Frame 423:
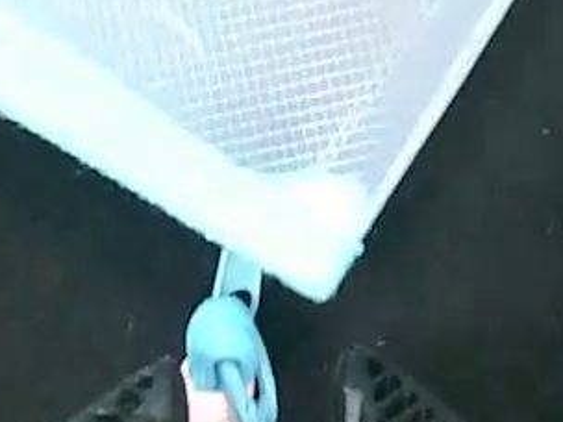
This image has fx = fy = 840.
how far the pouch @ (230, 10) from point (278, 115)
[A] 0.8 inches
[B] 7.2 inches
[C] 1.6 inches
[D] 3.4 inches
[A]
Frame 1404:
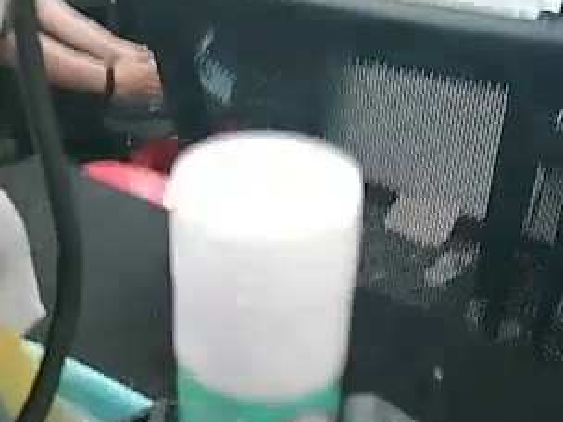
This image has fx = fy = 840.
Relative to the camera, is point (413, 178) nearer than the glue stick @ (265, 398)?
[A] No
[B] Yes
[A]
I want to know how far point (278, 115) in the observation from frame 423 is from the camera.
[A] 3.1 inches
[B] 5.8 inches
[B]
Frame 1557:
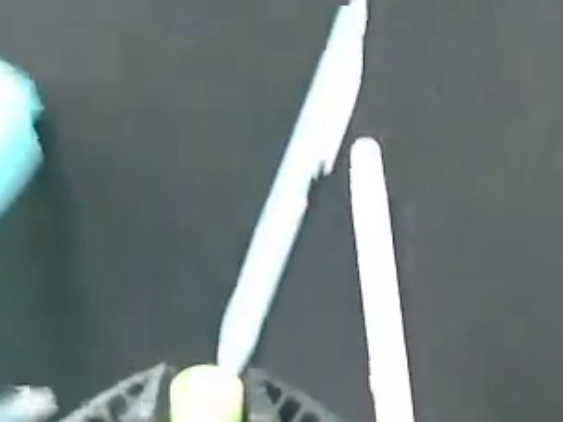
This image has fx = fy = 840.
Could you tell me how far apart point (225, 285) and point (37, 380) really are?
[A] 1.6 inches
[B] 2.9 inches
[B]
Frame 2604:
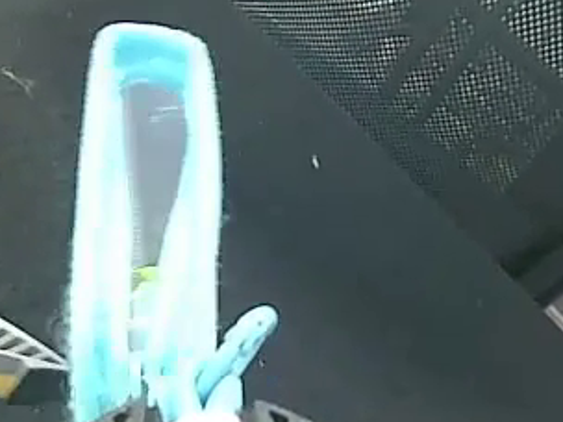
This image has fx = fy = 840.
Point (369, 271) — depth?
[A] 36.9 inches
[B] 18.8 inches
[B]
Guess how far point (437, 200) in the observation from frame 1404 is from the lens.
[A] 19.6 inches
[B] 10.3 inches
[A]
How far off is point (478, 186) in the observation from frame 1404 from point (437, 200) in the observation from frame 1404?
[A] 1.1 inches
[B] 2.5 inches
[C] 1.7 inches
[A]
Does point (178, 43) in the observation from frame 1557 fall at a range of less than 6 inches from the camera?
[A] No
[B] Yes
[A]
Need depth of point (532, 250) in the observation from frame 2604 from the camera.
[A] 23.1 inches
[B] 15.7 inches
[A]
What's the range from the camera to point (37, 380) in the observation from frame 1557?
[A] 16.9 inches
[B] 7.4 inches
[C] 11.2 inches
[C]
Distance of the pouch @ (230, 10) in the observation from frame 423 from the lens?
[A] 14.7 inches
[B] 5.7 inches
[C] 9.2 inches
[B]
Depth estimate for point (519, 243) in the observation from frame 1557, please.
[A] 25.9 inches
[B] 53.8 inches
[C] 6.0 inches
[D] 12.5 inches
[D]
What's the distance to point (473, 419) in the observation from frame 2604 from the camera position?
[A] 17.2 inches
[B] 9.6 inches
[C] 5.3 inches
[A]
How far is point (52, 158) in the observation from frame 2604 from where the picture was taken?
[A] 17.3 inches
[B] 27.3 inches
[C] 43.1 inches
[A]
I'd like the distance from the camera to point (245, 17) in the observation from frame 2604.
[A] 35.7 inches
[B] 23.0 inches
[B]
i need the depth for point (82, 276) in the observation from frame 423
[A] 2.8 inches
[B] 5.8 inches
[B]
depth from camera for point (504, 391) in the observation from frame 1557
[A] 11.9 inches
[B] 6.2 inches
[A]
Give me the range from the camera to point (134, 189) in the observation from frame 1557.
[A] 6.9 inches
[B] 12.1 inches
[B]
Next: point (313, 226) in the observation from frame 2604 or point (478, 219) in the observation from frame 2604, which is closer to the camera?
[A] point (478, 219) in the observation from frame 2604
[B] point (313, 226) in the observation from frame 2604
[B]
